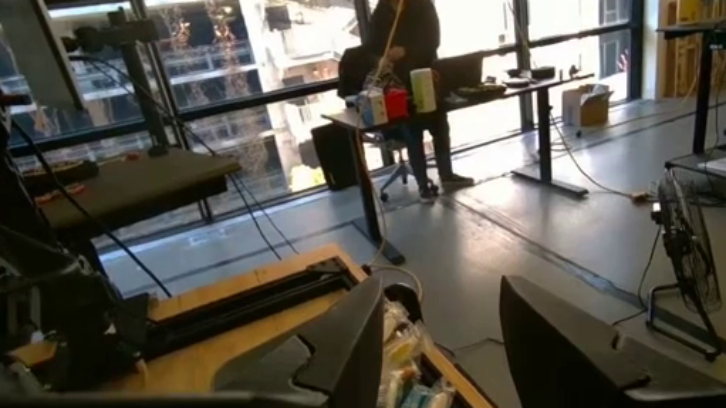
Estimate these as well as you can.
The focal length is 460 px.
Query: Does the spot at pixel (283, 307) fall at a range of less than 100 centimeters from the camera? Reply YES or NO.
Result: YES
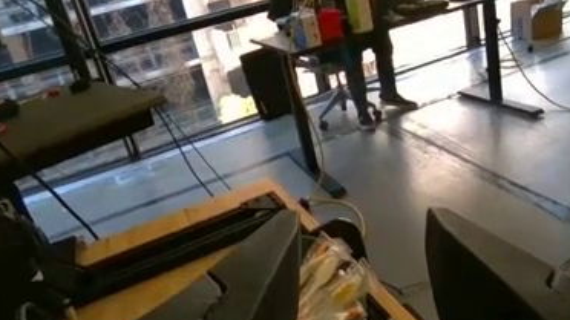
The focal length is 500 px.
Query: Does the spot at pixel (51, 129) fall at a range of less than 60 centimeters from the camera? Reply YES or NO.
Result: NO
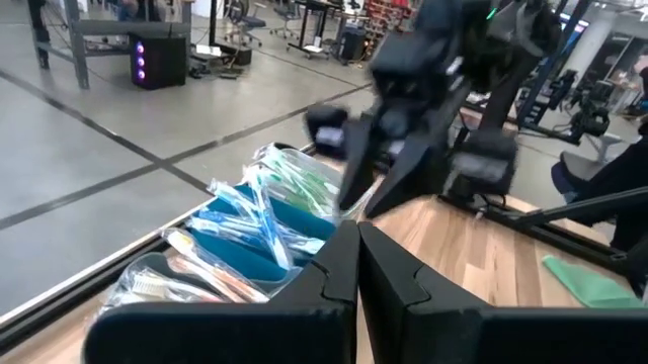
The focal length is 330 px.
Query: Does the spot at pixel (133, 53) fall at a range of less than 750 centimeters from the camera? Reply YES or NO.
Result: YES
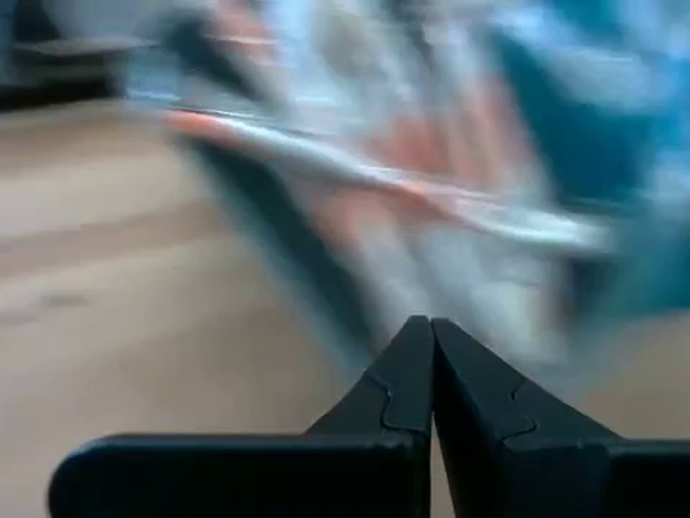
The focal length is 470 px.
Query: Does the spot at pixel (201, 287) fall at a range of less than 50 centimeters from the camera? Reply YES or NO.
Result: YES
